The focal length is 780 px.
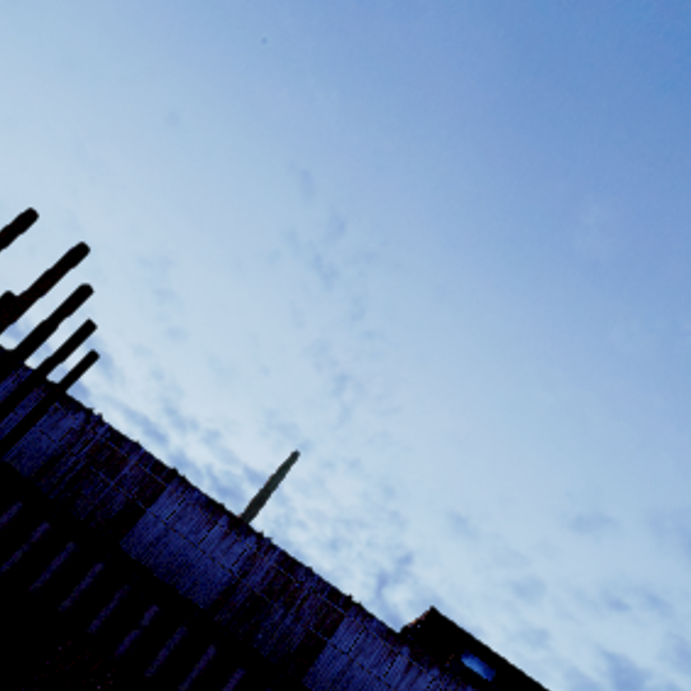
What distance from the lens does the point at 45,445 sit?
1380cm

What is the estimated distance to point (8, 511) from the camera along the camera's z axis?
10.6 metres

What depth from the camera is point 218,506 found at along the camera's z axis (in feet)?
45.8

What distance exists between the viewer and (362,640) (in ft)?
43.4

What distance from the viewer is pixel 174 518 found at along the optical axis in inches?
536

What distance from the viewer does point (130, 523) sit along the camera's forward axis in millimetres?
13384

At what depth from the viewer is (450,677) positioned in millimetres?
13247

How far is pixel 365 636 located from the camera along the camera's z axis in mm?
13290

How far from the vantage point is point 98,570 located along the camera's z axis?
10.4 m
